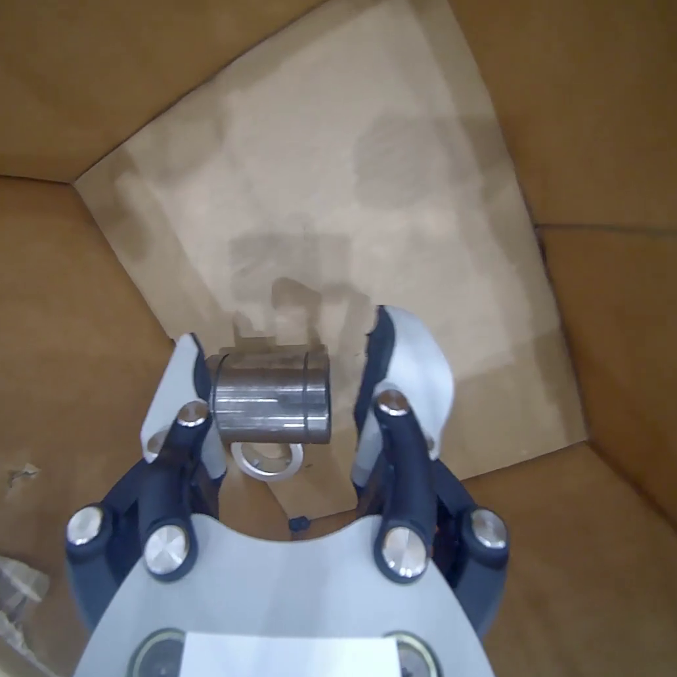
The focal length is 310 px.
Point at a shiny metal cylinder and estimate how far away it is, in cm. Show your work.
Pixel: (264, 396)
Edge pixels: (268, 351), (270, 442)
Size in the image = √((270 - 268)² + (442 - 351)²) = 91 px
Real size ≈ 4.7 cm
Depth = focal length · real size / size in the image = 310 · 4.7 / 91 = 16.0 cm
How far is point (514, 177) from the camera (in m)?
0.143
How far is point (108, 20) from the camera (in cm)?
10.0
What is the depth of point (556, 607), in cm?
11.5
